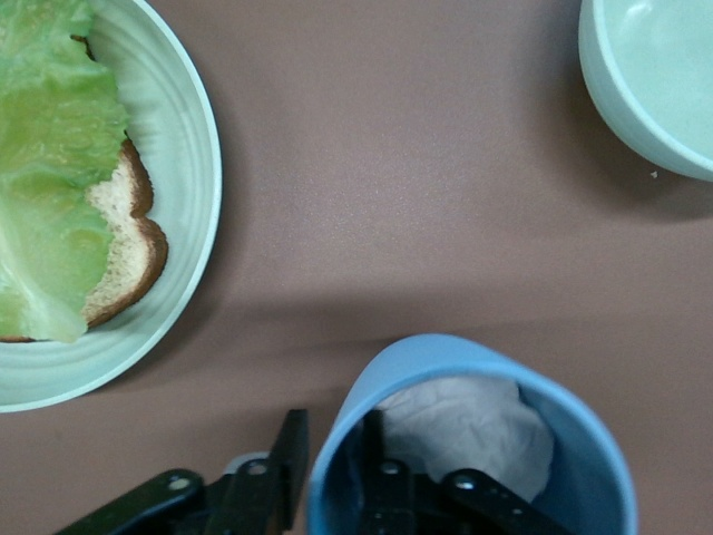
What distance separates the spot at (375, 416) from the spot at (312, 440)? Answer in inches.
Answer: 2.7
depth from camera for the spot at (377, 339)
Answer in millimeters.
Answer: 207
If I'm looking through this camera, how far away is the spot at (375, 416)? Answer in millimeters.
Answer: 155
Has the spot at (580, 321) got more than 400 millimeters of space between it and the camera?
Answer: no
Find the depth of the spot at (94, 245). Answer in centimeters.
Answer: 17.6
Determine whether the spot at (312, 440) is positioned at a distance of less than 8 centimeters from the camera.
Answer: no
